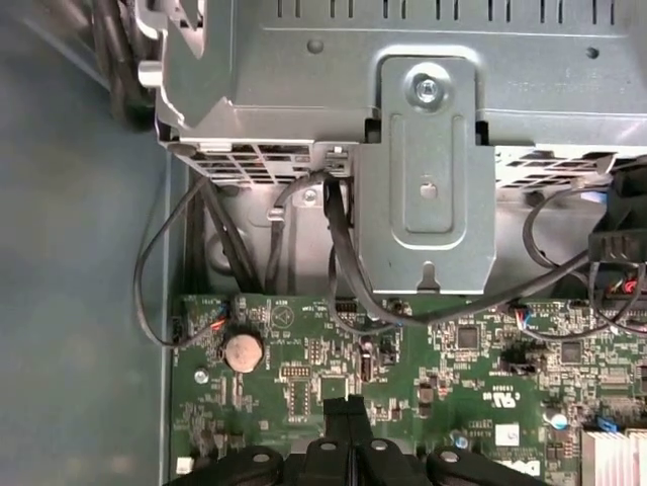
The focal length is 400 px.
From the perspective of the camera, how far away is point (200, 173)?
0.663 ft

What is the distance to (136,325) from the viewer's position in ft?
0.60

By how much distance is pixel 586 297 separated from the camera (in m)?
0.23

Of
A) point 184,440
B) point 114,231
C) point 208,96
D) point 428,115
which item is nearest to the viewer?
point 208,96

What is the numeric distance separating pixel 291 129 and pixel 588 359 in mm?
206

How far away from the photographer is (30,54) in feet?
0.38

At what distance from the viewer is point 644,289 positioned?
0.714ft

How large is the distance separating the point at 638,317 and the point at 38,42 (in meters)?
0.30

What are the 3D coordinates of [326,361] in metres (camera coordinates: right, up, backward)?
(0.003, -0.063, -0.220)

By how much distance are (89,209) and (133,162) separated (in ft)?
0.13

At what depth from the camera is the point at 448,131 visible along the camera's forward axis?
0.463ft

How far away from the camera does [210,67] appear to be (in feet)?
0.38

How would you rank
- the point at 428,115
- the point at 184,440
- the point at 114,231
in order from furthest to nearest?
1. the point at 184,440
2. the point at 114,231
3. the point at 428,115

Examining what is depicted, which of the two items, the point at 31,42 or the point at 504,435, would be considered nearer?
the point at 31,42

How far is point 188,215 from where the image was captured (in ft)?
0.77

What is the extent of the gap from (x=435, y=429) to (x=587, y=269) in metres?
0.12

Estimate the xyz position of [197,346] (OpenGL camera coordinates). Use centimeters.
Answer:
(-6.8, -5.5, -22.0)

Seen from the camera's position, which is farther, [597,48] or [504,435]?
[504,435]

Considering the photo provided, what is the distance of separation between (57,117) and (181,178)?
3.67 inches

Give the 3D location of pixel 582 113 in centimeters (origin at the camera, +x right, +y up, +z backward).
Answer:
(9.4, 4.8, -14.3)

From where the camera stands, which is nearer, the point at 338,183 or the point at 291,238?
the point at 338,183

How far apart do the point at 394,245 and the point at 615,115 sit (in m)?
0.09

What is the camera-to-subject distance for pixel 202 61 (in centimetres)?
10.7
